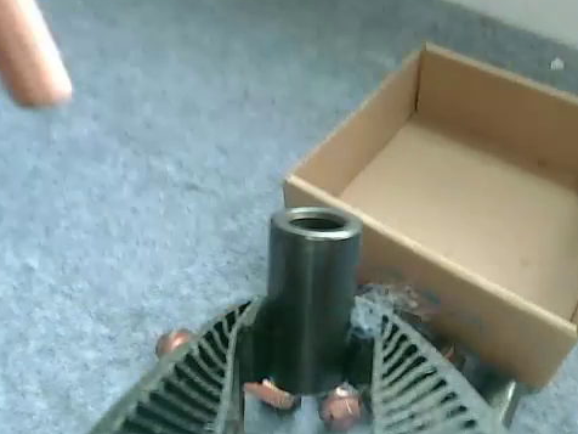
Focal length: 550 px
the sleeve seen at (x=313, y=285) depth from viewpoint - 101 millimeters
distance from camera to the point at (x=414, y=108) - 386 millimeters
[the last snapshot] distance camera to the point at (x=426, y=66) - 356 millimeters
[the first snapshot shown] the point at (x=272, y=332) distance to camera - 110 millimeters
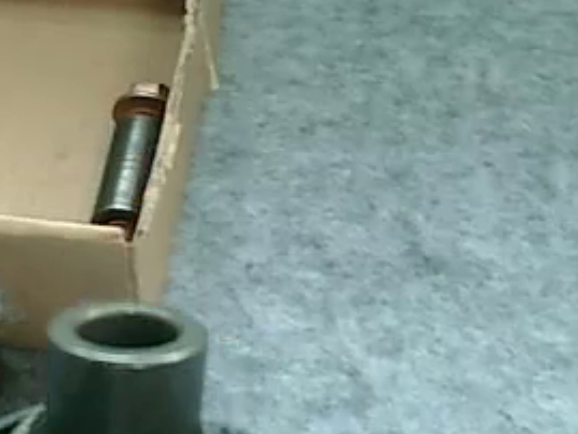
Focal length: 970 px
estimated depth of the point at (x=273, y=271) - 266 millimeters
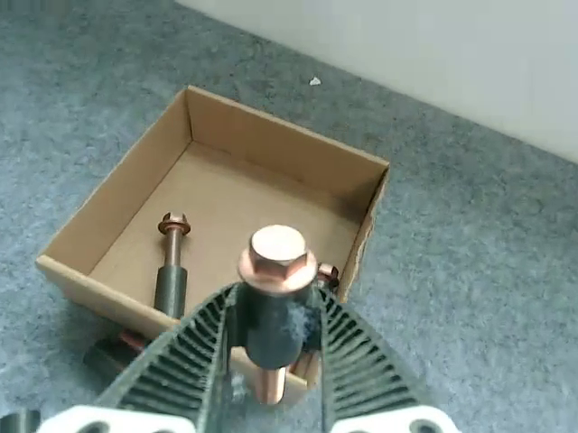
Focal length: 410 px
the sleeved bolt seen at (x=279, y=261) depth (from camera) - 100 millimeters
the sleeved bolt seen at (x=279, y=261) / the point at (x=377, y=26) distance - 319 millimeters
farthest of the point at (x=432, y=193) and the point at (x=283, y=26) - The point at (x=283, y=26)
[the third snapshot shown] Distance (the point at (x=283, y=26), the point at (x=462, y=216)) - 247 millimeters
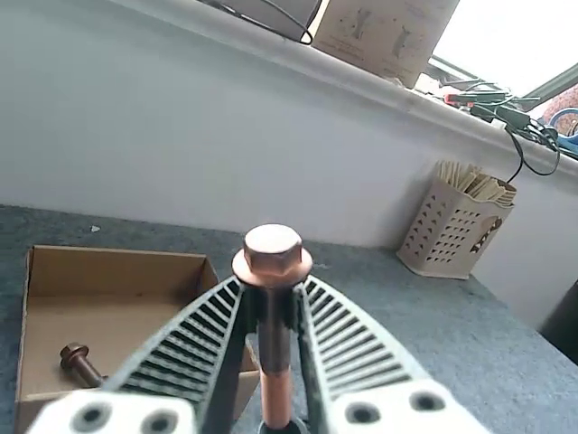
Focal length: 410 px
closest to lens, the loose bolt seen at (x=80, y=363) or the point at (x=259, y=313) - The point at (x=259, y=313)
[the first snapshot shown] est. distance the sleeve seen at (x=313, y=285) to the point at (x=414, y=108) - 312 millimeters
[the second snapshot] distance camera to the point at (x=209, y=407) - 239 millimeters
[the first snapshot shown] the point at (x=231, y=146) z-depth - 385 millimeters
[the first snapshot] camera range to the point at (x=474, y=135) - 370 millimeters
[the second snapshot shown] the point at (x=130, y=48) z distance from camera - 319 millimeters
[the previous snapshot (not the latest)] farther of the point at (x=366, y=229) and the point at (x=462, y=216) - The point at (x=462, y=216)
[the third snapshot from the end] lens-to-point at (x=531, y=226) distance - 278 millimeters
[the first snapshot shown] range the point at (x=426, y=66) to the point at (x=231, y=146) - 144 millimeters
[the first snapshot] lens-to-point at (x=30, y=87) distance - 93 millimeters
